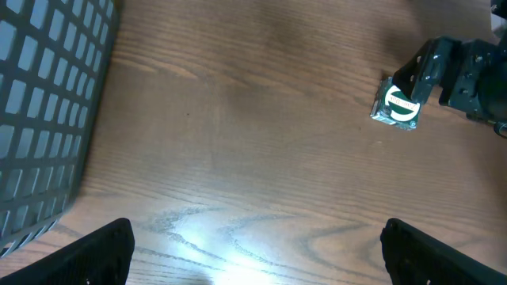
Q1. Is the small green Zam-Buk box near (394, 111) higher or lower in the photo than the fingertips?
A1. higher

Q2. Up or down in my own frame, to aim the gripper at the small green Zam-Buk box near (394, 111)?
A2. down

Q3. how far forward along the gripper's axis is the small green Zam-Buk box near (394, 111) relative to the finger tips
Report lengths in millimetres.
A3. ~292 millimetres

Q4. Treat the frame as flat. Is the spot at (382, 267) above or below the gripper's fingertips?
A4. below

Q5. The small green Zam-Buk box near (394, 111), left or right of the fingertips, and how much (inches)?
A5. 8.1 inches to the right

